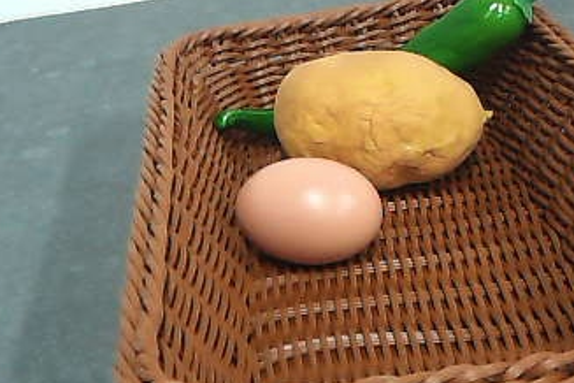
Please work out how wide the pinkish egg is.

2.3 in.

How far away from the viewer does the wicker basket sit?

11.0 in.

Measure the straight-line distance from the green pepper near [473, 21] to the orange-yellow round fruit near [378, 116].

3.4 in.

